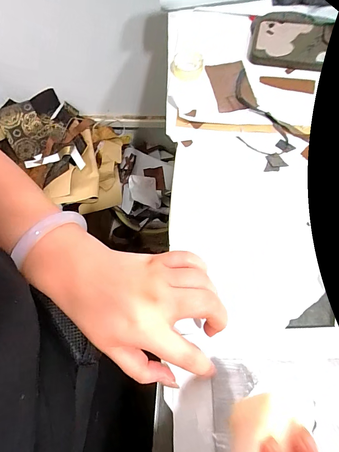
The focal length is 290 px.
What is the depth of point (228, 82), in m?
0.38
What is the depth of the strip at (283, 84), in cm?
38.1
